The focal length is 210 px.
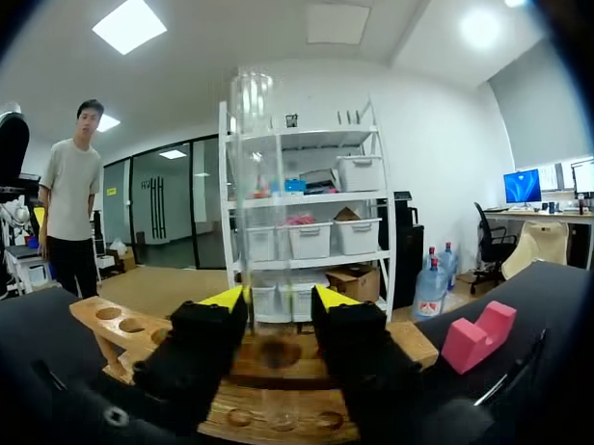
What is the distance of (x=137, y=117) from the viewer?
7.833 ft

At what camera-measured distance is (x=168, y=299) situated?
6.211 feet

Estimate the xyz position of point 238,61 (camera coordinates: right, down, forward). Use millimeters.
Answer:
(-626, -1801, 1675)

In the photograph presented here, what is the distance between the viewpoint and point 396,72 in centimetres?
161.1

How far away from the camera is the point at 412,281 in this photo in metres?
1.483

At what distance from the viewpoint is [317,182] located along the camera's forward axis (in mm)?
1434

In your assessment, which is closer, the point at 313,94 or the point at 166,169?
the point at 313,94

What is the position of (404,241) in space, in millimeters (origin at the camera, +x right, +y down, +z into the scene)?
(861, 157, 1469)

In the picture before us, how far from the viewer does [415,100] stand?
165.1cm

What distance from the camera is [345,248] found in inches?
51.66

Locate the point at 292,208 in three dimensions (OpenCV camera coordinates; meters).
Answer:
(-0.037, -0.119, 1.731)

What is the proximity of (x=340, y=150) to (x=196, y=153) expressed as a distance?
8.362 ft

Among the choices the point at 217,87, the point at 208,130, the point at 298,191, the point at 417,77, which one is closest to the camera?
the point at 298,191

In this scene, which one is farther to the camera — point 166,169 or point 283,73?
point 166,169

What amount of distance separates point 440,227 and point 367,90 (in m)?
1.619

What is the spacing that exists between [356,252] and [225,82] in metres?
2.516

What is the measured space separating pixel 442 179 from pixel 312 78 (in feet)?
5.615

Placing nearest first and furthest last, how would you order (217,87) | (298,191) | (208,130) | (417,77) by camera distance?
(298,191) < (417,77) < (217,87) < (208,130)

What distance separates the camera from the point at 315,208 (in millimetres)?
1718

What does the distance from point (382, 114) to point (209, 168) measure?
2.681m

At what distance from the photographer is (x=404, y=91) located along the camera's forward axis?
164.6 cm

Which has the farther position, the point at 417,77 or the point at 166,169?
the point at 166,169

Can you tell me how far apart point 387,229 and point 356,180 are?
20.89 inches
